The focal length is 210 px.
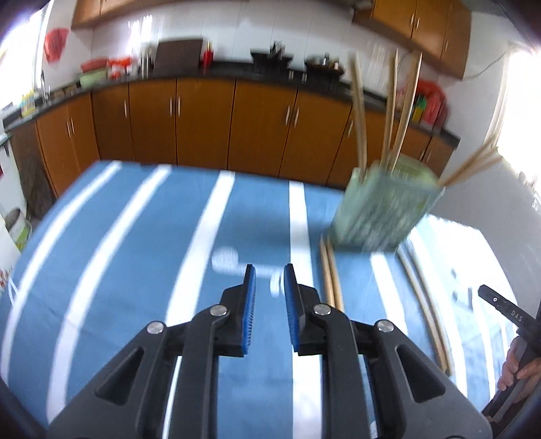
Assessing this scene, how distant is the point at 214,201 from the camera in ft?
1.031

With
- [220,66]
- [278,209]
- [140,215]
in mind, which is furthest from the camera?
[220,66]

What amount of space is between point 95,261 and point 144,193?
0.146 m

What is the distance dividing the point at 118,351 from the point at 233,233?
0.207m

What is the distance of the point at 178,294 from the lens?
19.6 centimetres

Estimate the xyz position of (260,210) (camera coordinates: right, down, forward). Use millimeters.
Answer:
(-15, -16, 319)

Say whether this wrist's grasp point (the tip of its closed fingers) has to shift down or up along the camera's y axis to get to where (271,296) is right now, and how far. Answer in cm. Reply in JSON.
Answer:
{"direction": "down", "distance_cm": 4.9}

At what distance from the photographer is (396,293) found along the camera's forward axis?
9.51 inches

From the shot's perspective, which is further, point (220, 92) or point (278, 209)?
point (220, 92)

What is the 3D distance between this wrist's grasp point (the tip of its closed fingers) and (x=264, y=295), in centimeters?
9.9

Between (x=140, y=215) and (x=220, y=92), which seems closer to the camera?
(x=140, y=215)

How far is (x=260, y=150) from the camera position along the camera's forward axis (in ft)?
4.364

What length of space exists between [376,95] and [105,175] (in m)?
2.034

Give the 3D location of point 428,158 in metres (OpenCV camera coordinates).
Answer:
(1.332, -0.517, 1.313)

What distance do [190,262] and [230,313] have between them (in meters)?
0.172

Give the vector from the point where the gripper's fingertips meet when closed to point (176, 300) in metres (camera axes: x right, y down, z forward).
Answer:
(-0.098, 0.049, 0.060)

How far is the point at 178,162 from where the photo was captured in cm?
134.8

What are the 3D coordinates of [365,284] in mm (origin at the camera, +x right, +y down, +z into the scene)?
(127, 86, 247)

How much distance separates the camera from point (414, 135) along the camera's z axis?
3.912 feet

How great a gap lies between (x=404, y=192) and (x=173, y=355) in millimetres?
258

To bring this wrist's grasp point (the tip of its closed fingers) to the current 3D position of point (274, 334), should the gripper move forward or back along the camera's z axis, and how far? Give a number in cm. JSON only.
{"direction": "forward", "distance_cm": 5.5}

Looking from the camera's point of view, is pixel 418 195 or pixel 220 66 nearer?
pixel 418 195

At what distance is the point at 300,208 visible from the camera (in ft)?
1.117

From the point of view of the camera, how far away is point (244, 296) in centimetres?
8.9

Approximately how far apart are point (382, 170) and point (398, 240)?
14.9 centimetres

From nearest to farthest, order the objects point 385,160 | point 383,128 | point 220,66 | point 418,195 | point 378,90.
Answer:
point 385,160, point 418,195, point 383,128, point 220,66, point 378,90

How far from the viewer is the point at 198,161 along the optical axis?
1.358 meters
